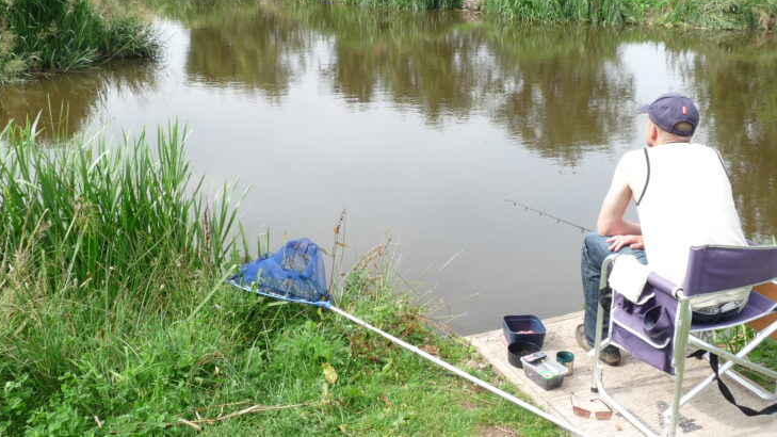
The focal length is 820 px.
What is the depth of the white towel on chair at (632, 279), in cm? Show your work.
Opposite edges: (635, 257), (623, 296)
Real size ~ 14.2 cm
Apparent size = sqrt((635 - 623)**2 + (296 - 257)**2) = 41 px
Depth = focal length * real size / apparent size = 820 * 14.2 / 41 = 284.0 cm
